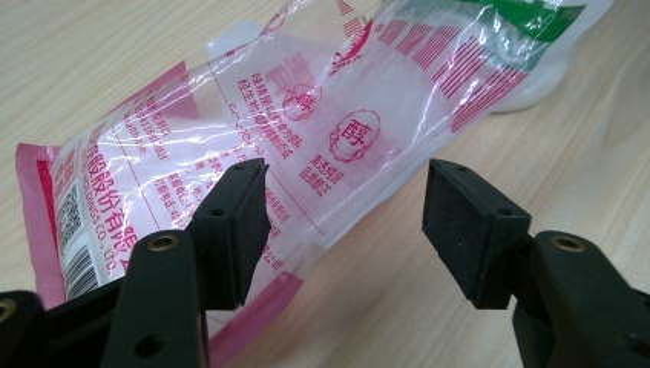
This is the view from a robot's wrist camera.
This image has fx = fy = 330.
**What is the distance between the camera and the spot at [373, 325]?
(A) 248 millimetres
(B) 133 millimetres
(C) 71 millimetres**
B

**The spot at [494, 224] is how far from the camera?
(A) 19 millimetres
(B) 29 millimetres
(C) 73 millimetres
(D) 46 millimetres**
C

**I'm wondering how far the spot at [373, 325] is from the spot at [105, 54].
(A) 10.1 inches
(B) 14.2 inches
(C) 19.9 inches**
A

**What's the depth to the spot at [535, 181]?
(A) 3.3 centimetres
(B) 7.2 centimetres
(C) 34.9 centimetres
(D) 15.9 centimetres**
D

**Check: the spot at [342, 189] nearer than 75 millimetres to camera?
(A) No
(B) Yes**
A

